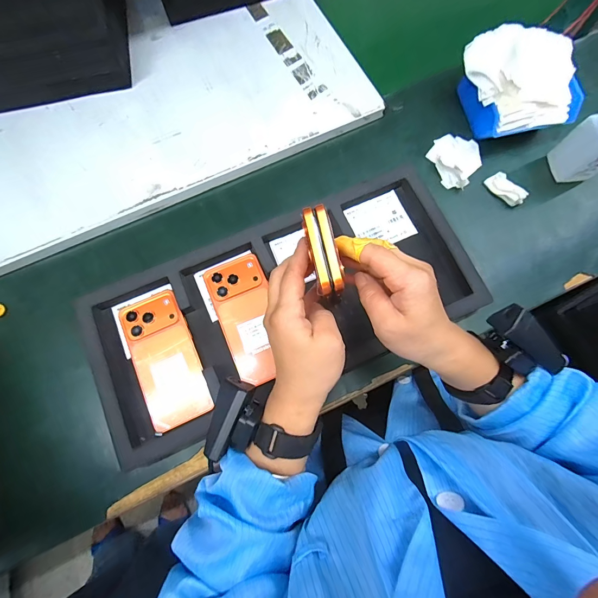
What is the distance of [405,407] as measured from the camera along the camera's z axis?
469mm

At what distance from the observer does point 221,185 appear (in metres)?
0.464

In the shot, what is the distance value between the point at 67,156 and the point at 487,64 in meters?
0.603

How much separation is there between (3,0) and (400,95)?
1.753ft

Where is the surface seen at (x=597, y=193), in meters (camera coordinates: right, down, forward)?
(0.448, -0.159, 0.486)

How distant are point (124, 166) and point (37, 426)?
36.5cm

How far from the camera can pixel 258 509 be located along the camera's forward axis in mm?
269

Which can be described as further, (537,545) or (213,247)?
(213,247)

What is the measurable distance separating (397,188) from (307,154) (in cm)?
14.1

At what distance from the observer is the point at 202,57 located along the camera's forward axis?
514 millimetres

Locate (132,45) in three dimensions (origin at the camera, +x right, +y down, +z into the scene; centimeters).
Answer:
(-27.9, -42.4, 54.1)

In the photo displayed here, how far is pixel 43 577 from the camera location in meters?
0.948

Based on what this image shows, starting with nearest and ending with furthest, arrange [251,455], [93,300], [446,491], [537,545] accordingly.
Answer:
[537,545], [446,491], [251,455], [93,300]

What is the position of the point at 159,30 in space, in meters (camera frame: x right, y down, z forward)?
(-0.234, -0.451, 0.544)

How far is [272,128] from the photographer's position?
0.481m

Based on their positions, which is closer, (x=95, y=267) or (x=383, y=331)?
(x=383, y=331)

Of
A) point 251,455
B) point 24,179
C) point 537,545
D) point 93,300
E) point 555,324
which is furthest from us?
point 555,324

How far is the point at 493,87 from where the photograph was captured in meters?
0.430

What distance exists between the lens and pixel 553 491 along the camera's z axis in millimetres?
236

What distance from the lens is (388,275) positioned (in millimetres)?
274

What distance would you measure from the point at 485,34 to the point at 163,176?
0.489m

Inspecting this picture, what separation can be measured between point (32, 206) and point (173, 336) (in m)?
0.283

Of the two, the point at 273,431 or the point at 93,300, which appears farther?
the point at 93,300
